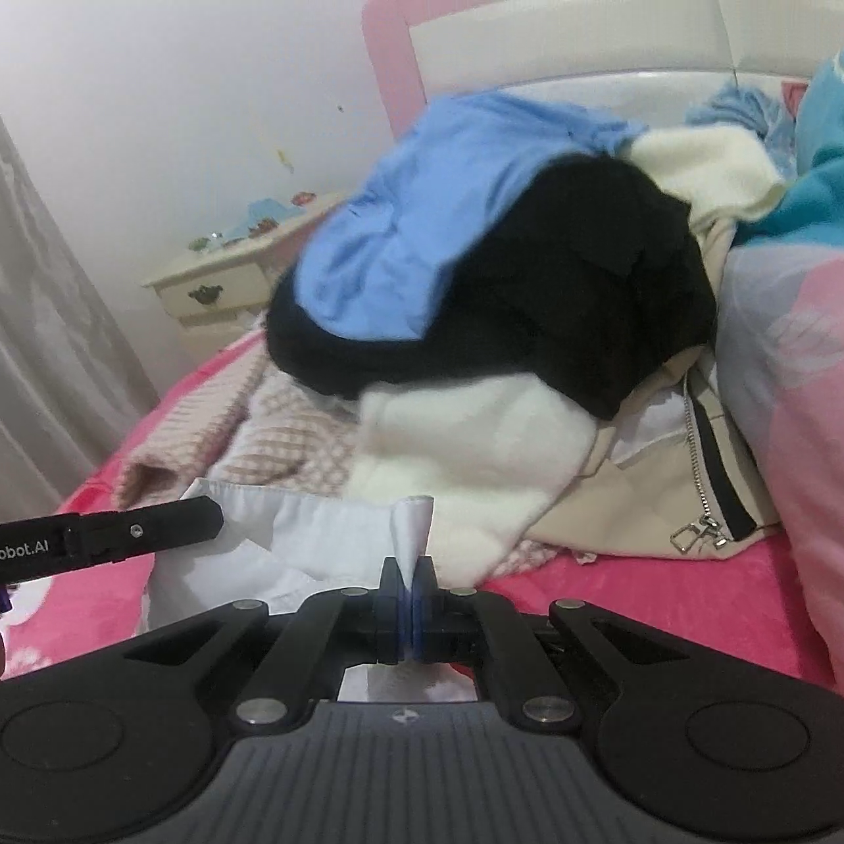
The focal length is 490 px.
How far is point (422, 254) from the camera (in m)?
0.245
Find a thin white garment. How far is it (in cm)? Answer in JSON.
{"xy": [495, 446], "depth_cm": 26.3}
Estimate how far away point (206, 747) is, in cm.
4.7
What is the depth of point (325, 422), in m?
0.357
